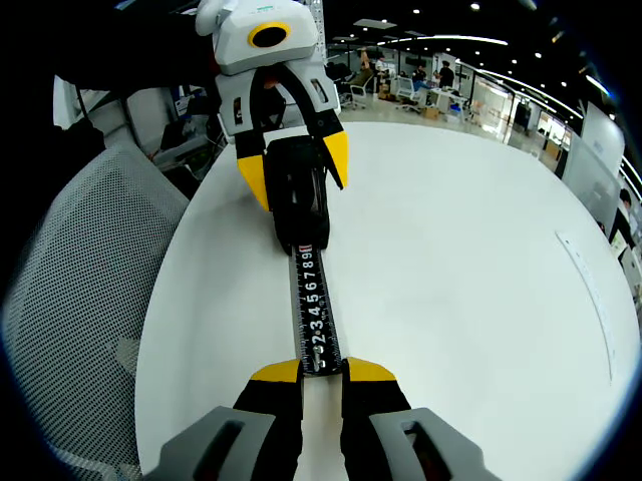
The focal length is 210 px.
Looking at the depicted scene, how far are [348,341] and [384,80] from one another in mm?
4881

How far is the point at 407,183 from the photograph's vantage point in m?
0.255

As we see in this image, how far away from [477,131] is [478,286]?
461.7cm

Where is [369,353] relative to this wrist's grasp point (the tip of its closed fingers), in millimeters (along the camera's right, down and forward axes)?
(27, 4, 3)

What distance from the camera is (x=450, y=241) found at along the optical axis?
0.189 metres

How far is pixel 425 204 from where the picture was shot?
226 mm

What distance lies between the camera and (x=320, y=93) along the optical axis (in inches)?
5.24

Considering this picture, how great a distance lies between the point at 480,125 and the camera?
303.5cm

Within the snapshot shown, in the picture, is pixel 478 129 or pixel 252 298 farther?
pixel 478 129

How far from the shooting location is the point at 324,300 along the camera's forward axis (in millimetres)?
143

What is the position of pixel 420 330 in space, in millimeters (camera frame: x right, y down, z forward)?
(71, 55, 136)

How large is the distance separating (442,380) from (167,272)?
0.866 feet

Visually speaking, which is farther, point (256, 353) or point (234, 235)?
point (234, 235)

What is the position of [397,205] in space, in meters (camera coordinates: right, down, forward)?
(0.084, -0.055, 0.225)

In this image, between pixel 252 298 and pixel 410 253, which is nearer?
pixel 252 298

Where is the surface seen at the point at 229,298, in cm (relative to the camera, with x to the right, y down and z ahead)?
(-7.7, 3.5, 16.0)

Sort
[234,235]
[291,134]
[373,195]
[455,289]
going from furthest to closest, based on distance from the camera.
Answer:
[291,134]
[373,195]
[234,235]
[455,289]

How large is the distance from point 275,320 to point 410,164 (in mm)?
295

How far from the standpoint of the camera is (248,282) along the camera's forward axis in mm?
169

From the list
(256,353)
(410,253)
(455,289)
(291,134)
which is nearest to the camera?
(256,353)

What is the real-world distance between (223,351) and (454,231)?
9.58 inches

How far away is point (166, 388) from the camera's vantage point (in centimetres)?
10.6

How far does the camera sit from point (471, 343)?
0.123 metres

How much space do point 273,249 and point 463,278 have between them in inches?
6.97

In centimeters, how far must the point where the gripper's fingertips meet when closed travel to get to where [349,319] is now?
3.0

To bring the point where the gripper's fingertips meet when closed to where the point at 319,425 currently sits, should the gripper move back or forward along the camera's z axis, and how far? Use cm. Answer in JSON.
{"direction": "back", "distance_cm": 2.6}

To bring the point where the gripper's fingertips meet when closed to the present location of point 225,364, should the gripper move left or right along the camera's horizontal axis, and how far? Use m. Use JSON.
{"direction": "left", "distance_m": 0.073}
